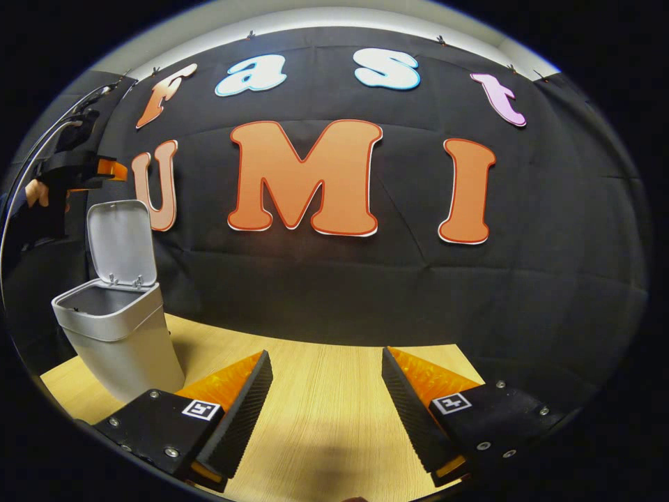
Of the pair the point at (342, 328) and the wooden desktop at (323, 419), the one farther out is the point at (342, 328).
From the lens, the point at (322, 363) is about 50.0 cm away.
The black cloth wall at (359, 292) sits 52.3 cm from the camera.
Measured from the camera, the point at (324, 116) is 41.7 cm away.
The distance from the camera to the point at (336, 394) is 38.8 cm.
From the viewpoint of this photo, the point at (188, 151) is 45.4 cm away.
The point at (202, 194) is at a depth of 48.2 cm.
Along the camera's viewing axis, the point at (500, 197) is 42.4 cm out.
